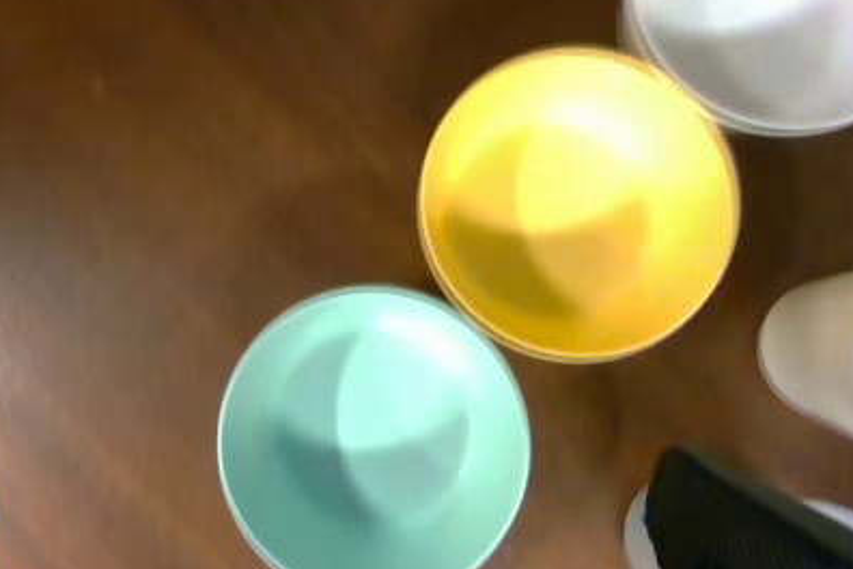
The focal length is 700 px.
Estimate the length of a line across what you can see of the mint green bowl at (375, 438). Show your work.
Real size ≈ 12.4 cm
Edge pixels: (260, 334), (485, 560)
Size in pixels = √((485 − 260)² + (560 − 334)²) = 319 px
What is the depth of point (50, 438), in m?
0.331
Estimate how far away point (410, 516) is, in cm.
31.0
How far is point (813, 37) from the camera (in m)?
0.303
